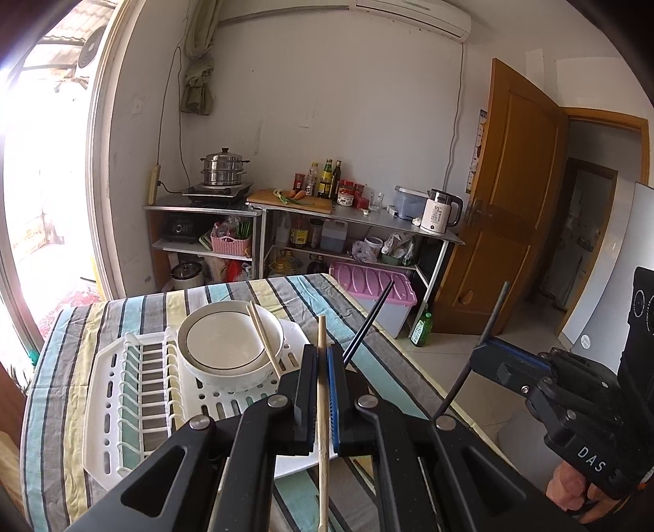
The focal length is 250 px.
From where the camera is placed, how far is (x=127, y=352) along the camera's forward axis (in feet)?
1.015

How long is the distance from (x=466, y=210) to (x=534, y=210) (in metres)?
0.594

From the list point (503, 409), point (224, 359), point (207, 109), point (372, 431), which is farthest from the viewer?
point (207, 109)

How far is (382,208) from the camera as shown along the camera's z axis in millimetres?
1618

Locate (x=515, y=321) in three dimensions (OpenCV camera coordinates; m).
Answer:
(1.974, 0.354, 2.025)

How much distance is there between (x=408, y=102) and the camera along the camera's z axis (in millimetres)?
1266

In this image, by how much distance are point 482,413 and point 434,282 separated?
34.08 inches

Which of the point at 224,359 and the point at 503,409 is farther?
the point at 503,409

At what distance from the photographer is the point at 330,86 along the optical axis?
125.1 cm

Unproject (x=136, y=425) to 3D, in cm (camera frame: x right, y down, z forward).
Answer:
(-25.3, 18.8, 22.9)

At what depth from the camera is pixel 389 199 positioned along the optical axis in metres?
1.597

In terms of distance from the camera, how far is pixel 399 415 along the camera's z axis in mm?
71

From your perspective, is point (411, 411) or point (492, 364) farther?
point (411, 411)

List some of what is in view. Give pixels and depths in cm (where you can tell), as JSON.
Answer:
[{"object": "pink-lidded bin", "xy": [376, 295]}, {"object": "white drying rack", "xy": [122, 393], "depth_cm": 24.1}, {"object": "white bowl", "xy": [229, 348], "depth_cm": 32.8}, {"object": "striped cloth", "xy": [53, 388]}, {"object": "light wooden chopstick", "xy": [321, 409]}, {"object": "wooden door", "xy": [510, 225], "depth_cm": 128.8}]

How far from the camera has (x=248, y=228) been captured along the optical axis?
1316 mm

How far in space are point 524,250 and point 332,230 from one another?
141.7 cm

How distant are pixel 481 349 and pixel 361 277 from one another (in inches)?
57.14

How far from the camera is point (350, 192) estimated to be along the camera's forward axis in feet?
4.993
